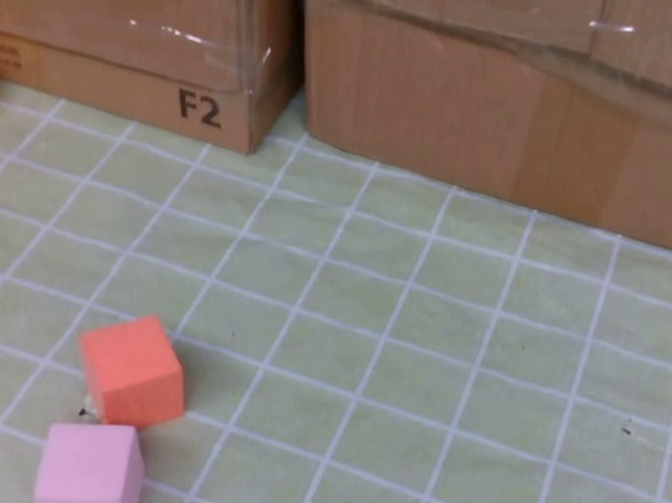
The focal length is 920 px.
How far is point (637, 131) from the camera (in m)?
0.47
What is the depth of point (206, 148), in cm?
55.2
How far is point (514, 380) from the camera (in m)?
0.46
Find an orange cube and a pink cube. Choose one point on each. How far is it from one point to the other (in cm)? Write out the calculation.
Orange cube: at (133, 370), depth ≈ 40.4 cm
Pink cube: at (91, 480), depth ≈ 37.2 cm
Gap in the image plane ≈ 4.6 cm
Depth gap = 40.4 - 37.2 = 3.2 cm
Total distance = √(gap in the image plane² + depth gap²) = √(4.6² + 3.2²) = 5.6 cm
